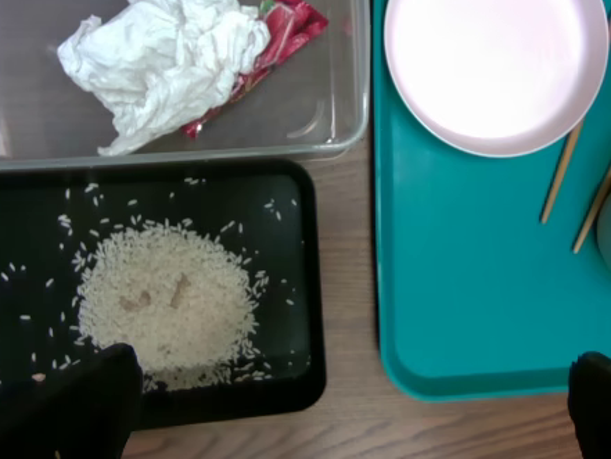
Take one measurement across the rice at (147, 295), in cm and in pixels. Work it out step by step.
Actual size ≈ 13.2 cm
Opposite edges: (94, 264), (242, 351)
Size in pixels = √((242 − 94)² + (351 − 264)²) = 172 px
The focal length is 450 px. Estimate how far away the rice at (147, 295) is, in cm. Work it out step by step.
Distance from the camera = focal length × actual size / size in pixels = 450 × 13.2 / 172 = 34.5 cm
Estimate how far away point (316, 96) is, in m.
0.358
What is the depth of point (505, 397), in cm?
39.7
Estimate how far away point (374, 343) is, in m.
0.378
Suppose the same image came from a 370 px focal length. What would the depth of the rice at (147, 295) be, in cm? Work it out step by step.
Distance from the camera = focal length × actual size / size in pixels = 370 × 13.2 / 172 = 28.4 cm
